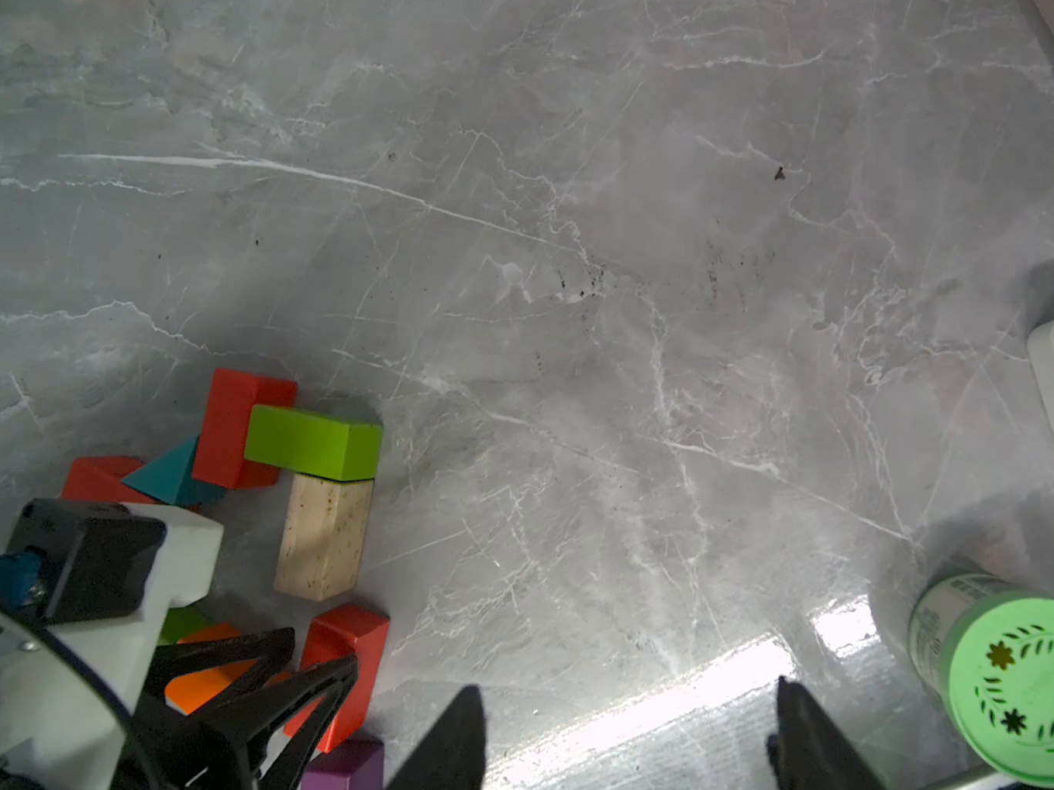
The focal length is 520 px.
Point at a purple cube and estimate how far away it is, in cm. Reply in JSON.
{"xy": [340, 785], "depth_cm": 27.5}
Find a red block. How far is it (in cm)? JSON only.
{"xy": [235, 431], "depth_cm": 29.1}
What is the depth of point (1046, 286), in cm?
25.5
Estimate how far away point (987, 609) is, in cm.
21.1
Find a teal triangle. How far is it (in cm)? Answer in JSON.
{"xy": [171, 472], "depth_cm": 29.5}
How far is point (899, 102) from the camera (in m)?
0.270
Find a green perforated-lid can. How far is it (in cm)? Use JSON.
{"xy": [1034, 688], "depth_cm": 20.4}
